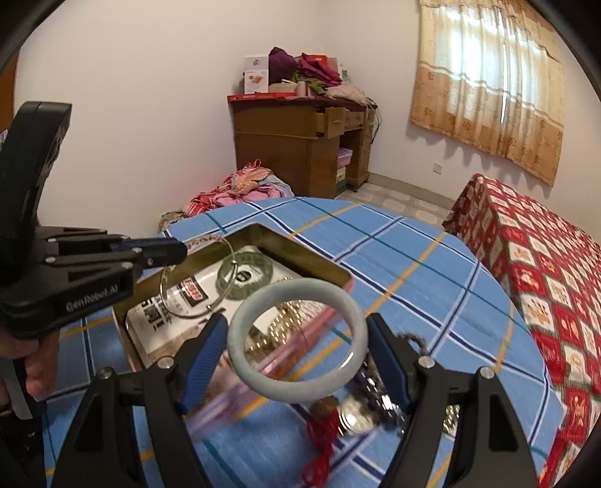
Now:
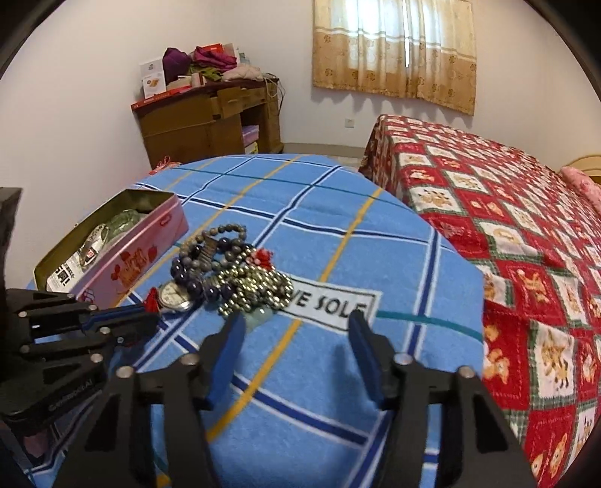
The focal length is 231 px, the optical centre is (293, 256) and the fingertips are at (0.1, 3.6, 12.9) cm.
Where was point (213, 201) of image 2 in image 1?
[371, 279]
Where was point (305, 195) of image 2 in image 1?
[465, 304]
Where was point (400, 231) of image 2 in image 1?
[529, 366]
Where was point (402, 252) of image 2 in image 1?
[531, 394]
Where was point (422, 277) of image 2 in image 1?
[537, 416]
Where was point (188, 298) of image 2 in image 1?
[372, 420]
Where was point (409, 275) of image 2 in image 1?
[530, 413]
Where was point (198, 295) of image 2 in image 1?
[378, 415]
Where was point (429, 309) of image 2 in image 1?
[534, 440]
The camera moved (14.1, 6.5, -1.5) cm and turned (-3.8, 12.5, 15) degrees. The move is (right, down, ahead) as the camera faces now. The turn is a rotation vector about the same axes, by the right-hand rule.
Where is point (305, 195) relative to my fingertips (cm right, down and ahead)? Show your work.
Match in image 1: (465, 304)
Lens distortion: too large to triangulate
Estimated depth ≈ 27.0 cm
Right of the camera ≈ 1.5 cm
Down from the camera ≈ -7.3 cm
From the fingertips = (right, down, depth) − fingertips = (1.5, -7.3, 27.0) − (0.1, 3.6, 12.9) = (1.4, -10.9, 14.1) cm
Is that point where the fingertips would close? no
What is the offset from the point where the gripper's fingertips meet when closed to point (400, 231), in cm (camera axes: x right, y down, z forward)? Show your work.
Match in image 1: (529, 366)
Lens distortion: too large to triangulate
Estimated depth ≈ 19.5 cm
Right of the camera ≈ 9.9 cm
Down from the camera ≈ -2.3 cm
From the fingertips = (right, down, depth) − fingertips = (9.9, -2.3, 19.5) − (0.1, 3.6, 12.9) = (9.8, -5.9, 6.6) cm
Is that point where the fingertips would close? no
